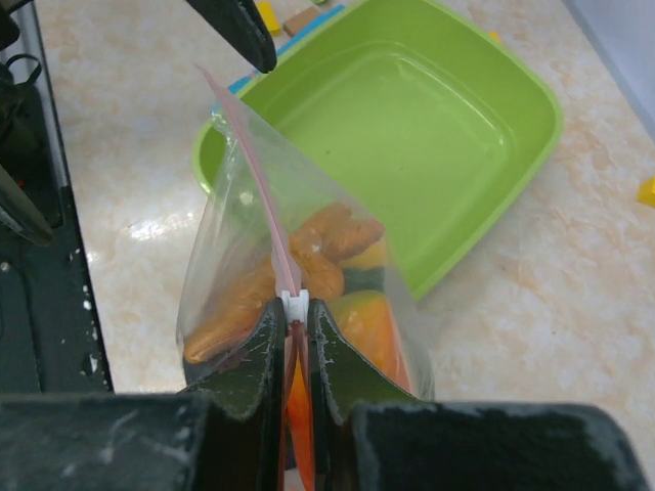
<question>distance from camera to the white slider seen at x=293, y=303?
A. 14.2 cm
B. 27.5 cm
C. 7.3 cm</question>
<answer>A</answer>
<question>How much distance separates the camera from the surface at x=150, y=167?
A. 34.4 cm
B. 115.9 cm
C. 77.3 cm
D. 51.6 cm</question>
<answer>D</answer>
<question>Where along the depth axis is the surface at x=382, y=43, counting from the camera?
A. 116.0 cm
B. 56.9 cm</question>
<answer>B</answer>
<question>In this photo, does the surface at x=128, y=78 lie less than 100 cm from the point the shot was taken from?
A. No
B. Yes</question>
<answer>B</answer>
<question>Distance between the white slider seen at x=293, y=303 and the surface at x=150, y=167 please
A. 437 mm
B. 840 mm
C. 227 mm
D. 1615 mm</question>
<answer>A</answer>
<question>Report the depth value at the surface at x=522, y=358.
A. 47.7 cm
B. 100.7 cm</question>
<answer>A</answer>
